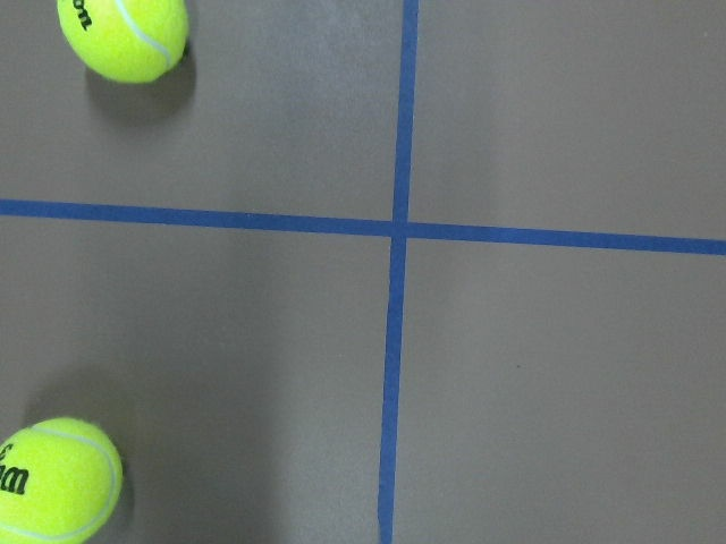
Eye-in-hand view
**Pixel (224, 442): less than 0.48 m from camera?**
Yes

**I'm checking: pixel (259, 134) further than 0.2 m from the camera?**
Yes

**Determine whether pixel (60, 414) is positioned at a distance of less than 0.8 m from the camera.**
Yes

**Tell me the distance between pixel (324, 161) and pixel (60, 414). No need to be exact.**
0.24 m

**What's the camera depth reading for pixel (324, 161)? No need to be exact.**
0.36 m

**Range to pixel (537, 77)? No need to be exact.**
0.37 m

